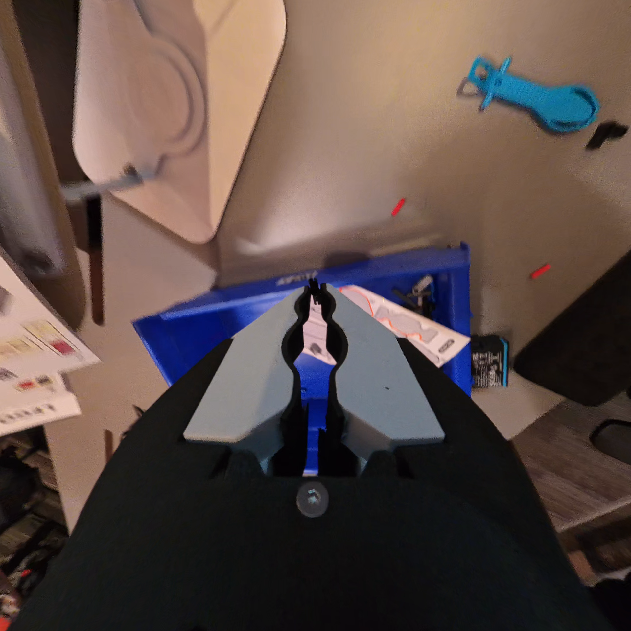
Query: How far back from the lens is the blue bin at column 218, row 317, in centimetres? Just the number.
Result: 34.3
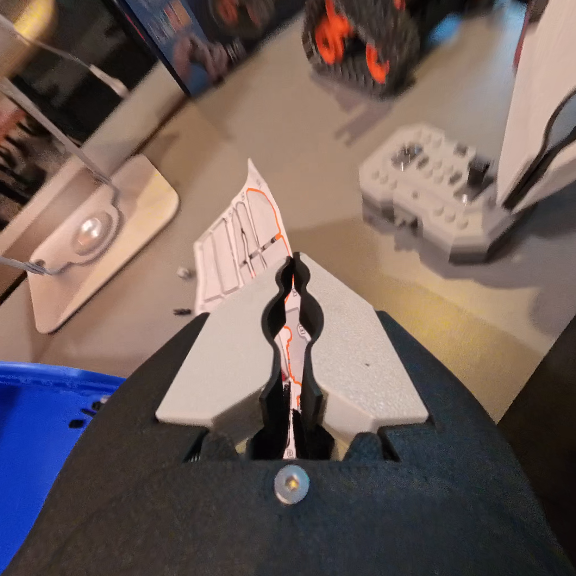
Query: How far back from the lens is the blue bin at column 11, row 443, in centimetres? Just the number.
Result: 27.8
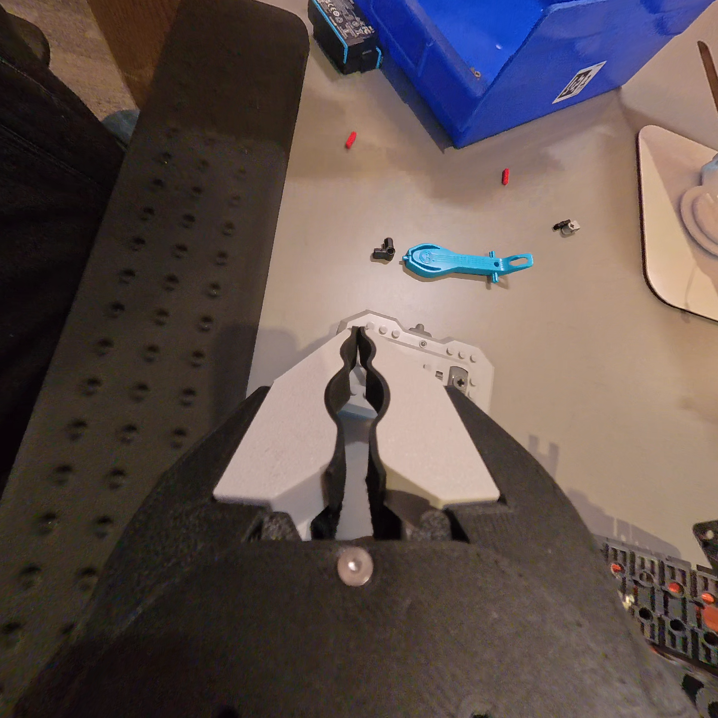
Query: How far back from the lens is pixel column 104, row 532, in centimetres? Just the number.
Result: 14.3
